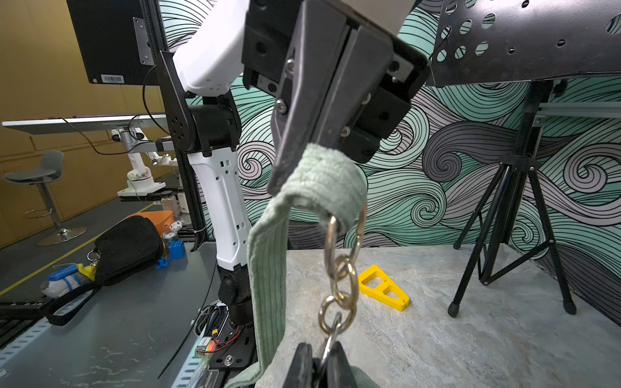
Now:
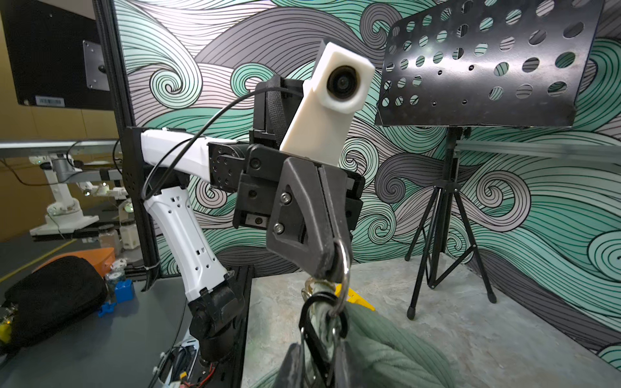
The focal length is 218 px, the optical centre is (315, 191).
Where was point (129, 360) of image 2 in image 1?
[174, 309]
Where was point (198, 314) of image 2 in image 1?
[225, 281]
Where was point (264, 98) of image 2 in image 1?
moved
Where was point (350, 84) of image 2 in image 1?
moved
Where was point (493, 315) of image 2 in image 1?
[569, 330]
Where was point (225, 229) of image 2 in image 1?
[261, 201]
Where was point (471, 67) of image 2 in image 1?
out of view
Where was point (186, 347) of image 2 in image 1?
[220, 307]
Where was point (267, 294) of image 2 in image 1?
[298, 267]
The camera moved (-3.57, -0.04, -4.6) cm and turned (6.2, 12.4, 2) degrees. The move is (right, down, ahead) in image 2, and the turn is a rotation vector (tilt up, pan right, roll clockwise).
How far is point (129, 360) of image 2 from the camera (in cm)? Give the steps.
In image 1: (174, 309)
Lens distortion: small, but non-square pixels can throw off triangulation
Depth: about 42.3 cm
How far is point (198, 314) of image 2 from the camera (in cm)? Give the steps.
In image 1: (225, 281)
Lens distortion: small, but non-square pixels can throw off triangulation
Depth: about 36.9 cm
